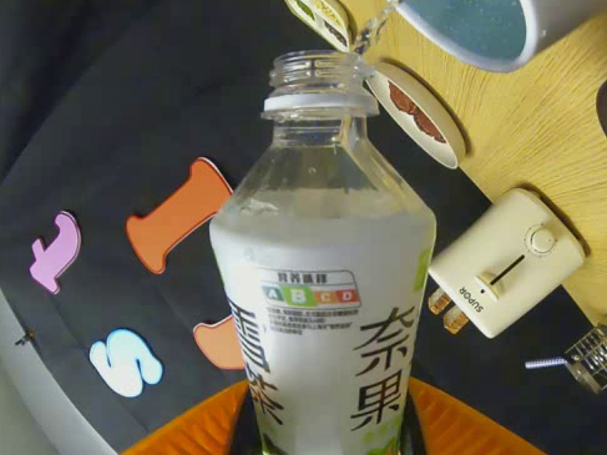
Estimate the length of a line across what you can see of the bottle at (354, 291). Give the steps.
Physical span ~ 4.8 cm
Endpoints: (234, 317), (427, 276)
Span in pixels = sqrt((427 - 234)**2 + (317 - 276)**2) = 197 px
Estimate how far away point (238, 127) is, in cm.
79.6
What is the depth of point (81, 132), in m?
0.938
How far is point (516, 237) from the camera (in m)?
0.357
